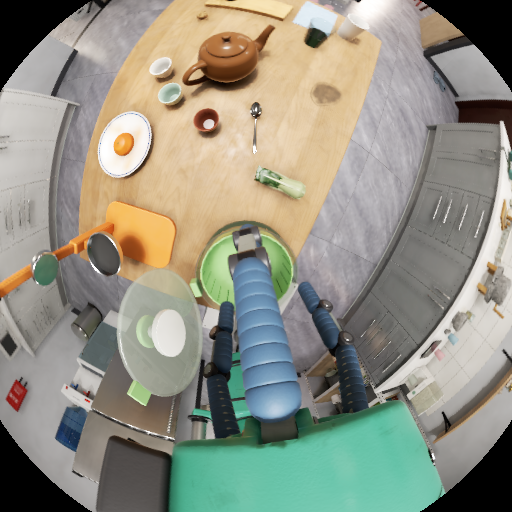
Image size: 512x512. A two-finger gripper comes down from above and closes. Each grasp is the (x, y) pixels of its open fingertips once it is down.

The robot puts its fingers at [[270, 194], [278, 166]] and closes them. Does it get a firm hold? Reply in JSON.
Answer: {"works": true}

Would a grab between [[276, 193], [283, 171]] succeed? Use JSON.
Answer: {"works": true}

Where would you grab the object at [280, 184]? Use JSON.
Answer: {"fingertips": [[275, 193], [283, 171]]}

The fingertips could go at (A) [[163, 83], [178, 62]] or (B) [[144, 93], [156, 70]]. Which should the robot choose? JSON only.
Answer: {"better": "A", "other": "finger_hits_object"}

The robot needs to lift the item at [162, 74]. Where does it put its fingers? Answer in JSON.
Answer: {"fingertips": [[151, 79], [176, 62]]}

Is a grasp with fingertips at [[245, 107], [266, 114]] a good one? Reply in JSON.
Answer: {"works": true}

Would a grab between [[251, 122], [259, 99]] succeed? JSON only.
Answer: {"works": true}

